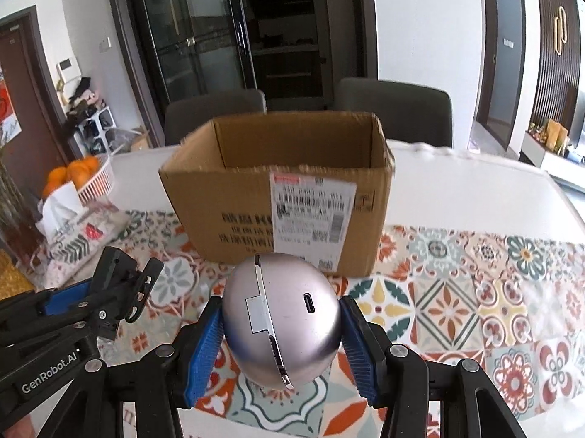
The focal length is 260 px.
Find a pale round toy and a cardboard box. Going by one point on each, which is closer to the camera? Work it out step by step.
Pale round toy: at (280, 309), depth ≈ 9.5 cm
Cardboard box: at (216, 179), depth ≈ 23.2 cm
Compare the depths: 9.5 < 23.2
Closer: pale round toy
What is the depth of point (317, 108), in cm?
261.7
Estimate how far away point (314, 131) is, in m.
0.319
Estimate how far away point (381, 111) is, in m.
0.653
